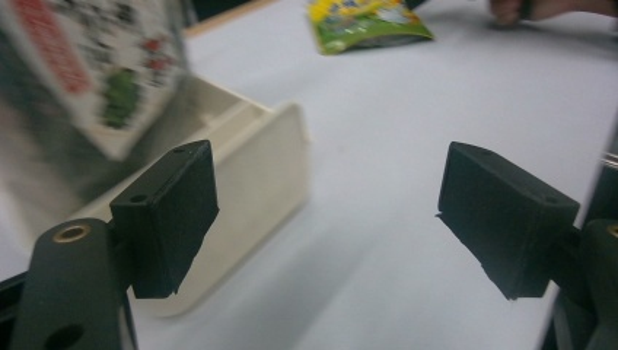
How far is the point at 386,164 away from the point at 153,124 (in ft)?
0.573

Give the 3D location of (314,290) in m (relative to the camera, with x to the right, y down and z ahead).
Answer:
(0.003, 0.069, 0.190)

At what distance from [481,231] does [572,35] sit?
455 millimetres

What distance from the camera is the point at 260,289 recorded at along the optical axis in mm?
193

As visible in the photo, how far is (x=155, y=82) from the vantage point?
0.186 meters

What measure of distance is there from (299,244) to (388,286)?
63 mm

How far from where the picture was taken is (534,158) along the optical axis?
0.250 meters

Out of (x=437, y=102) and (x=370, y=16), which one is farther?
(x=370, y=16)

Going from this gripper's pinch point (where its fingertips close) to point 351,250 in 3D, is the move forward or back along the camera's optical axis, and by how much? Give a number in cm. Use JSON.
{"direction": "forward", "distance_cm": 10.0}

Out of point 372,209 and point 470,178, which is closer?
point 470,178

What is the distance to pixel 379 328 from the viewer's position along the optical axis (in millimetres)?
171

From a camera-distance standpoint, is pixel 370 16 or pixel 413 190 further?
pixel 370 16

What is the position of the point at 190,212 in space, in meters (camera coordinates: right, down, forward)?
(-0.033, 0.010, 0.088)

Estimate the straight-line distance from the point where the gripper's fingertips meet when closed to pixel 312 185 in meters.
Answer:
0.144

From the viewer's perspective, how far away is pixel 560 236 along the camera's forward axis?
0.072 metres

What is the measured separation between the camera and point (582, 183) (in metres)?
0.228

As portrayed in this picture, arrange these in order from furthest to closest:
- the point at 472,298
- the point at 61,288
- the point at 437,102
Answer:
the point at 437,102 > the point at 472,298 > the point at 61,288

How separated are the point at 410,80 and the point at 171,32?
25.2 cm

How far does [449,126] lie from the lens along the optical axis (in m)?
0.288

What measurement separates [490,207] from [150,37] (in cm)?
18.9

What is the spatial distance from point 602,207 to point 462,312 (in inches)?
5.22

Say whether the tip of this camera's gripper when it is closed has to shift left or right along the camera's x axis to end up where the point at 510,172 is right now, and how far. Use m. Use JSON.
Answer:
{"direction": "right", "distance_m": 0.049}

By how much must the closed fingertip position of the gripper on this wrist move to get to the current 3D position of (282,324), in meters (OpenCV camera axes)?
(-0.020, 0.089, 0.070)

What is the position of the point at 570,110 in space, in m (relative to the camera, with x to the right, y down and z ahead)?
(0.241, -0.060, 0.289)

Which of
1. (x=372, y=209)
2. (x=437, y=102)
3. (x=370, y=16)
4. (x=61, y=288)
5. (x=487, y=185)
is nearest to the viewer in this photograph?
(x=61, y=288)

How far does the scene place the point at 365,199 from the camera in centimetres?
23.7

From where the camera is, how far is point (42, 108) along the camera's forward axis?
0.131 meters
